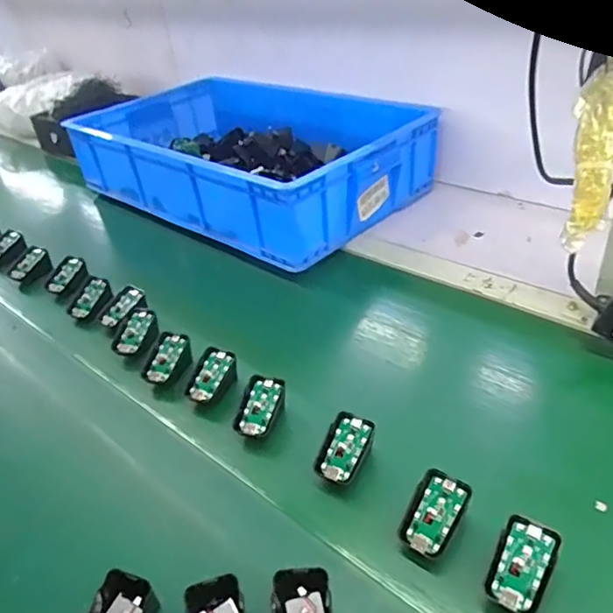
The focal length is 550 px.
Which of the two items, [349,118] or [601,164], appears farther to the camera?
[349,118]

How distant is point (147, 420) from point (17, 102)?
1390mm

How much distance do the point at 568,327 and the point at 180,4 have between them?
1.120m

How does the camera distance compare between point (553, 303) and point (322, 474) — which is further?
point (553, 303)

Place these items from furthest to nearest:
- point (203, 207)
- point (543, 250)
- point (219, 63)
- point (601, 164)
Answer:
point (219, 63), point (203, 207), point (543, 250), point (601, 164)

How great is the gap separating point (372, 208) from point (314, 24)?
0.670m

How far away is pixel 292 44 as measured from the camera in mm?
1352

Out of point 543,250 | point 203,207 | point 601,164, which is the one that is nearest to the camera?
point 601,164

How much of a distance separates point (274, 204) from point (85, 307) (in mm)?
319

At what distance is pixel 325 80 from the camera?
4.568ft

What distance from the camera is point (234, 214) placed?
0.886 m

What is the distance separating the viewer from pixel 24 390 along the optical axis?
71.7cm

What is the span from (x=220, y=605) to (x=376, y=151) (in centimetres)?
65.5

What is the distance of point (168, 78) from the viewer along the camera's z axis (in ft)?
5.343

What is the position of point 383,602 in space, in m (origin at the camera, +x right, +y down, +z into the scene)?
(0.062, 0.238, 0.444)

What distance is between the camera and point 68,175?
1554 millimetres

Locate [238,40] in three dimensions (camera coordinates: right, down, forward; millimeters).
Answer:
(-164, -642, 1335)

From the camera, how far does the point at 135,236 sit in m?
1.113

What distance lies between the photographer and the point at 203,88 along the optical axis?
53.04 inches

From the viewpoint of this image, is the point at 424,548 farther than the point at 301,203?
No

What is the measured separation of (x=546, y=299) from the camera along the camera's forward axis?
2.373 feet

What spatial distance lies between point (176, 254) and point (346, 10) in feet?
2.406

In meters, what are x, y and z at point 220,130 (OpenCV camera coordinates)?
(-0.217, -0.441, 1.389)
